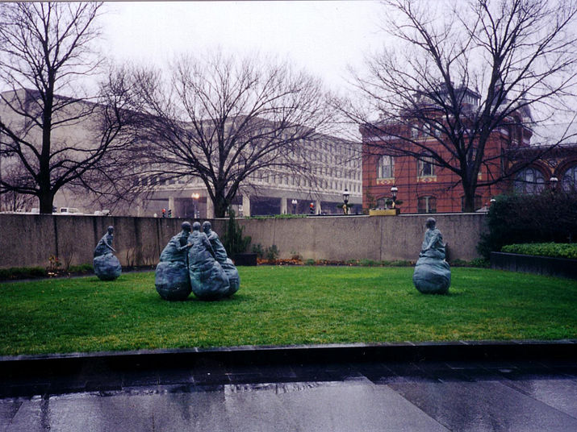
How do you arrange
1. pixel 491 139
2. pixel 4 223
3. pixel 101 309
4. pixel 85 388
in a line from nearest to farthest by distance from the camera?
pixel 85 388
pixel 101 309
pixel 4 223
pixel 491 139

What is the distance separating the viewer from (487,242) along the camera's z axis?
1674 centimetres

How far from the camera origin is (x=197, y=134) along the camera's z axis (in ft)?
76.1

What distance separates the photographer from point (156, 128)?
66.3 ft

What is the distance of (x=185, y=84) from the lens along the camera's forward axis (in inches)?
858

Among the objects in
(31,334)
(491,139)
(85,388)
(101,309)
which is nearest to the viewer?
(85,388)

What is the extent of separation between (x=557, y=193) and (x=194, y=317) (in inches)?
345

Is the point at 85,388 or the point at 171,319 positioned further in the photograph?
the point at 171,319

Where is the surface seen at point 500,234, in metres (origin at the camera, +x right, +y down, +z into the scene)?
(6.83, 0.61, 16.35)

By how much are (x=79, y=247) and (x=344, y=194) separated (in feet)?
41.4

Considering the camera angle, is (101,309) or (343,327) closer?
(343,327)

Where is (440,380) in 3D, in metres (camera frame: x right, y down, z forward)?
(1.46, 1.59, 4.90)

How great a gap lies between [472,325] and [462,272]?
312 inches

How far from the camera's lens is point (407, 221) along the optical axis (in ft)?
59.2

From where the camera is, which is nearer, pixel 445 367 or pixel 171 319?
pixel 445 367

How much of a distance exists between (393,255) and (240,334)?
500 inches

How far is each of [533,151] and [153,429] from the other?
17.4 m

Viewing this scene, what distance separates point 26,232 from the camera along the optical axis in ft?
40.5

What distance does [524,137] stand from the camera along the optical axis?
19800mm

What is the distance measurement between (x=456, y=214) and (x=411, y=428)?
14.6 metres

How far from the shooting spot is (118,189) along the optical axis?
17097 mm

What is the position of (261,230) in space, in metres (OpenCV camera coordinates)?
(-1.07, 0.58, 19.76)

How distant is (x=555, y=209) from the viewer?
40.1 ft
